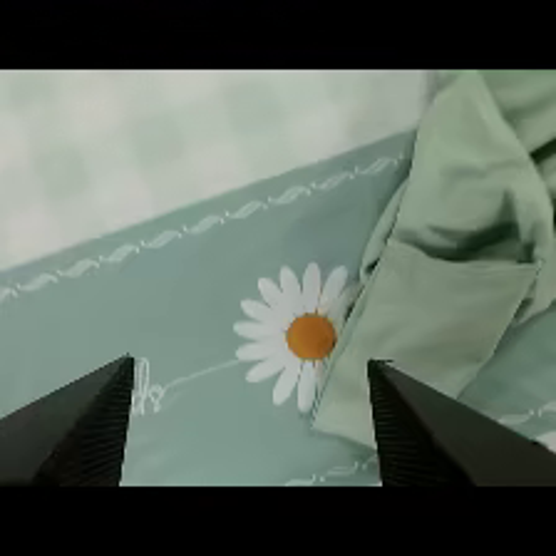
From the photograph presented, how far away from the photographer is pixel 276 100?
45.8 cm

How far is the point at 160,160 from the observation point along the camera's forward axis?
46.1cm

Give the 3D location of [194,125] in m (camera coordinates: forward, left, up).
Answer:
(0.460, 0.049, 0.125)

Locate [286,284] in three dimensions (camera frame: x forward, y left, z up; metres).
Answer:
(0.461, -0.021, 0.003)

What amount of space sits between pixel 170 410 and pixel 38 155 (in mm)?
225

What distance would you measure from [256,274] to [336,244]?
2.57 inches

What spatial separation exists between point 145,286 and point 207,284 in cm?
4.8

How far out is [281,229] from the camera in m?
0.46

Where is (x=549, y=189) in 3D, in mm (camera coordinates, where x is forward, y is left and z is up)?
(447, -218, 73)

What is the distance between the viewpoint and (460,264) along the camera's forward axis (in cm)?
45.5

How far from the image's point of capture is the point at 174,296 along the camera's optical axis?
1.522ft

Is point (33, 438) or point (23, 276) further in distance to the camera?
point (23, 276)

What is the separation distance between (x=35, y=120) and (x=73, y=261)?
4.48 inches

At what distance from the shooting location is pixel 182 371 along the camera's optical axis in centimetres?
46.9

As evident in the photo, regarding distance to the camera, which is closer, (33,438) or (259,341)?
(33,438)

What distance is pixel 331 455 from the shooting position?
47.1 cm

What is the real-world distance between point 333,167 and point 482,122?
4.61 inches

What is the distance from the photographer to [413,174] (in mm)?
456

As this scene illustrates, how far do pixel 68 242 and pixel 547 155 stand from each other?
372 millimetres

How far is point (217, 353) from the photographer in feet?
1.53
